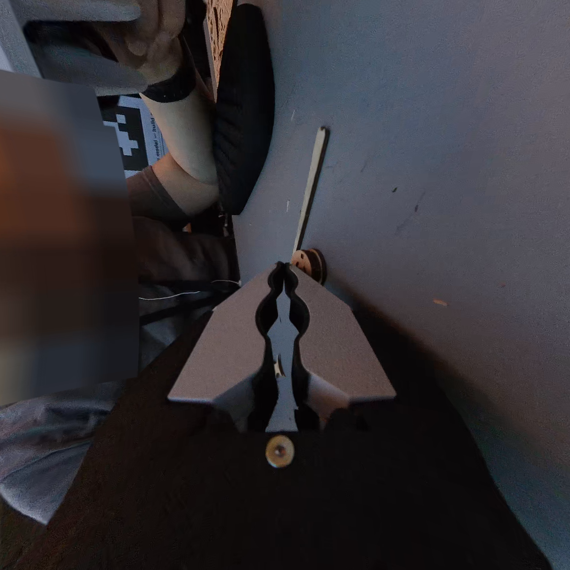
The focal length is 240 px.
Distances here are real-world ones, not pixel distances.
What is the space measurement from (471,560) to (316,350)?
0.05 m

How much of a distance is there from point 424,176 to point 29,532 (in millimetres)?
5569

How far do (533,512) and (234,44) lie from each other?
0.987 feet

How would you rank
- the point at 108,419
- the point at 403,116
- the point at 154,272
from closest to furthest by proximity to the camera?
1. the point at 108,419
2. the point at 403,116
3. the point at 154,272

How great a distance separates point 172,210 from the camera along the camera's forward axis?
41.6 centimetres

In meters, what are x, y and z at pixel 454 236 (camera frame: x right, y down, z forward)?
(0.051, -0.015, 0.072)

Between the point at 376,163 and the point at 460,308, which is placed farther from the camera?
the point at 376,163

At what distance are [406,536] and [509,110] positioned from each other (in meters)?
0.09

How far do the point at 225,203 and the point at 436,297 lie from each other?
0.883 ft

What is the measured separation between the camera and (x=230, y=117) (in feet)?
0.74

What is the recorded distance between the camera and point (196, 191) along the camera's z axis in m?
0.40

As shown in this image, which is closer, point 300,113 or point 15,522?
point 300,113

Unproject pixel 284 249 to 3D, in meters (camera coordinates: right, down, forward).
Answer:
(0.000, -0.028, 0.189)

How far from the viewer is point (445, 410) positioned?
6.2cm

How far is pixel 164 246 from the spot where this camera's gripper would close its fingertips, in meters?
0.32

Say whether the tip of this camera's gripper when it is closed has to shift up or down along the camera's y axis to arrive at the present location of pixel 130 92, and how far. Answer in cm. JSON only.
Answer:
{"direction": "up", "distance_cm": 8.2}

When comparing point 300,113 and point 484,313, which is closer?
point 484,313

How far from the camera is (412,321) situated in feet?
0.29

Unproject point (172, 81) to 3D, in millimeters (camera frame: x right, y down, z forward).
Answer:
(-104, -189, 222)

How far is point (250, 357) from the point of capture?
76 millimetres

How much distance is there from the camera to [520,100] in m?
0.06

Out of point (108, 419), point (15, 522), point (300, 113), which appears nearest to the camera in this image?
point (108, 419)

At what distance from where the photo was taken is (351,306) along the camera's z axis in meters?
0.12

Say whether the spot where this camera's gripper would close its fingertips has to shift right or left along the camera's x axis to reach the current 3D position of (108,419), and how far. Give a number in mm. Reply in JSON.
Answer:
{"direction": "left", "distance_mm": 42}

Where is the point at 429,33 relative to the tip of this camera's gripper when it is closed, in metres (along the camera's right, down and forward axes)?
(0.045, -0.062, -0.082)

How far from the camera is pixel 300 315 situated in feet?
0.33

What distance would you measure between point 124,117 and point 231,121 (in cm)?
61.5
